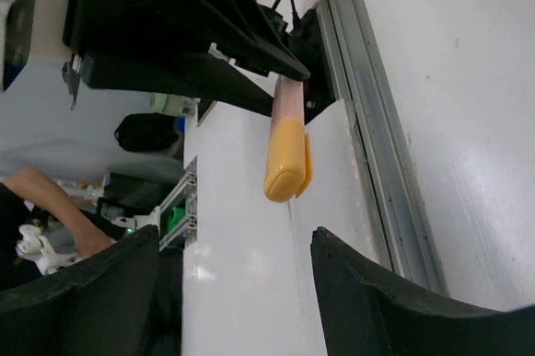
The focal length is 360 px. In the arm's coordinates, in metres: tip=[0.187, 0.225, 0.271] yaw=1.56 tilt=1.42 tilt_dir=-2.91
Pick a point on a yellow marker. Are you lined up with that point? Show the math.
Yellow marker: pixel (288, 175)
Going straight down, the gripper lands at: (529, 285)
Offset right in the picture: about 0.015 m (measured parallel to the ground, though from here the point appears left of the landing spot)
Offset up in the picture: about 0.025 m
Picture right, in the arm's axes = (cos(yaw), sin(yaw)) = (cos(1.56), sin(1.56)) = (0.011, 1.000)
Picture up, in the arm's axes = (-sin(yaw), cos(yaw)) = (-1.000, 0.011)
Move = offset right * picture right + offset up * picture up = 0.015 * (0.011, 1.000) + 0.025 * (-1.000, 0.011) = (-0.025, 0.015) m
Goal = tip + move = (0.187, 0.225) + (-0.025, 0.015) = (0.162, 0.240) m
Distance to move = sqrt((-0.025)^2 + 0.015^2) = 0.029 m
Lined up (within 0.02 m)? 0.029 >= 0.02, so no
